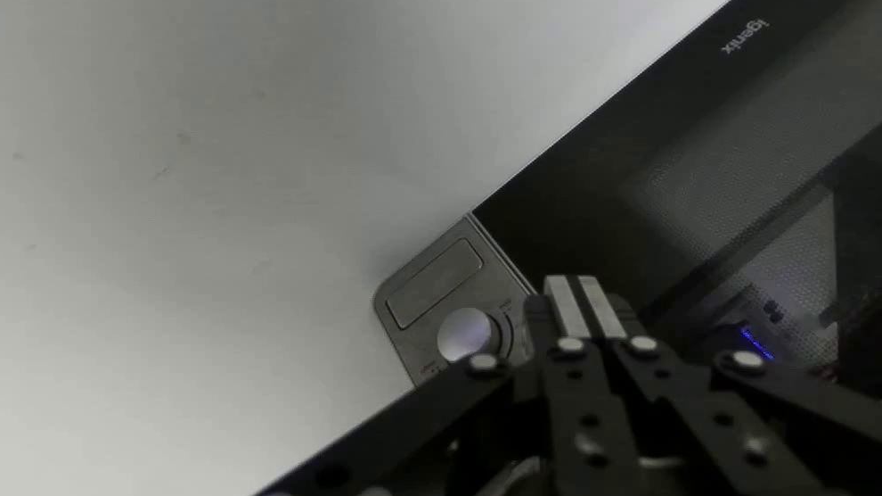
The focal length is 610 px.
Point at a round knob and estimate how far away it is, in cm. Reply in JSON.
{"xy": [467, 332], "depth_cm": 30.6}
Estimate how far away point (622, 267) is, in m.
0.30
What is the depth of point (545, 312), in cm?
14.8
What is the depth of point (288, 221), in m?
0.32
